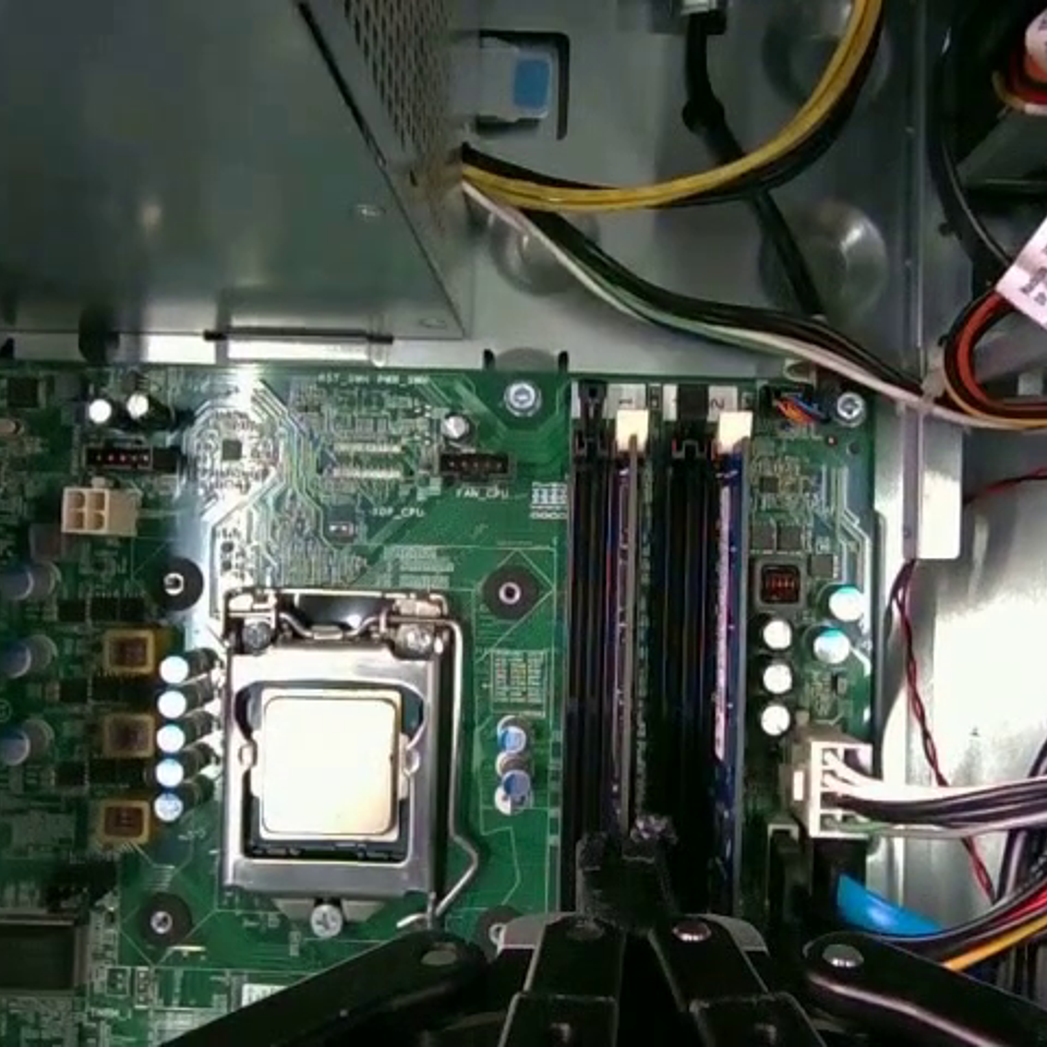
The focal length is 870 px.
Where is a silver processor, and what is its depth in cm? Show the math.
Pixel: (330, 764)
Endpoints: (327, 692), (327, 838)
Span in the image = 838 - 692 = 146 px
Physical span: about 3.2 cm
Depth = focal length * physical span / span in the image = 870 * 3.2 / 146 = 19.1 cm
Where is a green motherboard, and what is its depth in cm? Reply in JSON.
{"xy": [374, 467], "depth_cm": 19.3}
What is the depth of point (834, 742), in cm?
16.8
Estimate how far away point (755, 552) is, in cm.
18.9
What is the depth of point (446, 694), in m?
0.189
